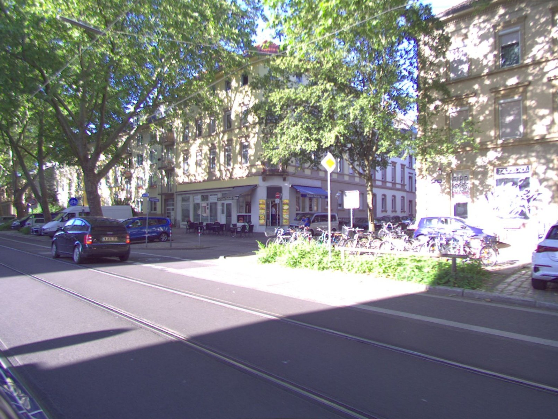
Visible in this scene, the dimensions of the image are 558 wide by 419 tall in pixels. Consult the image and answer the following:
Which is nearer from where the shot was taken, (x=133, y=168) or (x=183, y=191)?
(x=183, y=191)

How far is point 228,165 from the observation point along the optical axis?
33.6 metres

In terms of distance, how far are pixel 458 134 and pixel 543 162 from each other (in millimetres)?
4304

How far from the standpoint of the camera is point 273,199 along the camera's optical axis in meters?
30.3

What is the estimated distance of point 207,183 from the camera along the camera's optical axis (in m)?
34.7

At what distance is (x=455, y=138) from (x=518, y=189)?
4.14 metres

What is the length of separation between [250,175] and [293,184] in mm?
3864

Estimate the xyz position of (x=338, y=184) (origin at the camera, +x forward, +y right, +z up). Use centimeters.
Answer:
(3571, 612, 249)

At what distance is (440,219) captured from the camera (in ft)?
53.9

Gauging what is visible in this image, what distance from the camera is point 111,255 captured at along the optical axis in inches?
429

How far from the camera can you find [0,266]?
35.2 ft

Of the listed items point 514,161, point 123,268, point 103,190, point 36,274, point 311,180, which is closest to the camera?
point 36,274

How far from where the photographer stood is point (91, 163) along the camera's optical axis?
25334 millimetres

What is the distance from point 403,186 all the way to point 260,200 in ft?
86.2

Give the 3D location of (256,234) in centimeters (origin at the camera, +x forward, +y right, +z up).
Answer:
(2804, -186, -196)

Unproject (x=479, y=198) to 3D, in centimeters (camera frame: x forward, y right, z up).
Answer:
(1838, 1064, 57)

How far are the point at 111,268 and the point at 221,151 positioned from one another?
79.5 ft

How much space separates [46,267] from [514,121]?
20981mm

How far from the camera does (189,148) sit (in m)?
36.9

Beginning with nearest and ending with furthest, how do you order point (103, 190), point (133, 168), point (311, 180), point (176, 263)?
point (176, 263), point (311, 180), point (133, 168), point (103, 190)

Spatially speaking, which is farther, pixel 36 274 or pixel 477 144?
pixel 477 144

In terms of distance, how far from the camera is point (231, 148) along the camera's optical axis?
32187 millimetres

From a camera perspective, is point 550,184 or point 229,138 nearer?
point 550,184
